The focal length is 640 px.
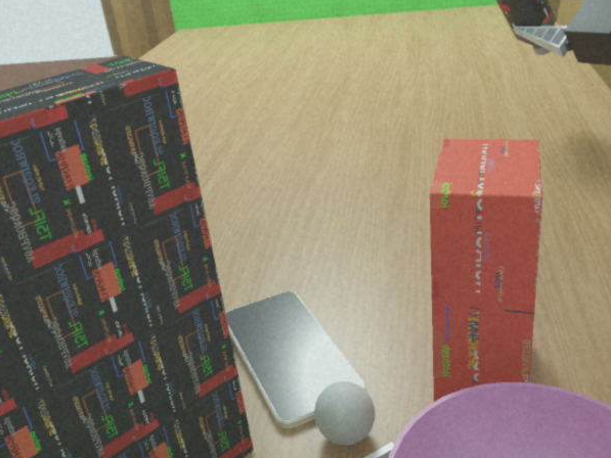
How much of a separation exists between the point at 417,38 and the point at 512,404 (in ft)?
3.77

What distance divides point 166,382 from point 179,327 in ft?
0.12

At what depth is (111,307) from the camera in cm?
34.1

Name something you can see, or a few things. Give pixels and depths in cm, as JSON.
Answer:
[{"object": "ball", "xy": [344, 413], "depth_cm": 43.3}, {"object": "box", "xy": [484, 261], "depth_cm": 40.6}, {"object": "phone", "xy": [288, 356], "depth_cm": 53.1}]

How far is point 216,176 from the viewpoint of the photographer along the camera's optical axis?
2.890 ft

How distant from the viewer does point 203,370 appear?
40.2 centimetres

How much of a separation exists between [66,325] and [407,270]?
38.1 centimetres

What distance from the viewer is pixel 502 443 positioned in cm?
41.7

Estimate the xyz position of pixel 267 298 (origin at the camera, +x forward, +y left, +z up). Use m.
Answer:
(0.605, 0.036, -0.065)

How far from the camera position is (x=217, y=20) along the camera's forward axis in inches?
69.53

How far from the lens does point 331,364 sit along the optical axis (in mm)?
517

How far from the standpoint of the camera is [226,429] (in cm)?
43.4

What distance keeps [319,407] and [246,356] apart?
11.2cm

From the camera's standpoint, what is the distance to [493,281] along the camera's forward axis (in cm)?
41.2

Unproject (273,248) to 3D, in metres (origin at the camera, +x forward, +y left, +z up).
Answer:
(0.697, 0.035, -0.022)
